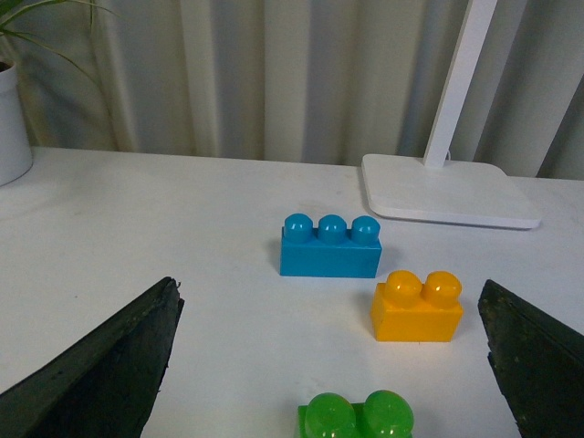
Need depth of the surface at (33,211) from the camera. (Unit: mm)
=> 438 mm
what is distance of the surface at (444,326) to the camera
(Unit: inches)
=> 11.5 in
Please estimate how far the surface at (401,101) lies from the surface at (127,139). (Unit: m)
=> 0.458 m
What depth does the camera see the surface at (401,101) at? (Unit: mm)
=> 573 mm
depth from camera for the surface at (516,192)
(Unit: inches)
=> 19.6 in
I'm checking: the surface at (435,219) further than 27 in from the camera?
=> no
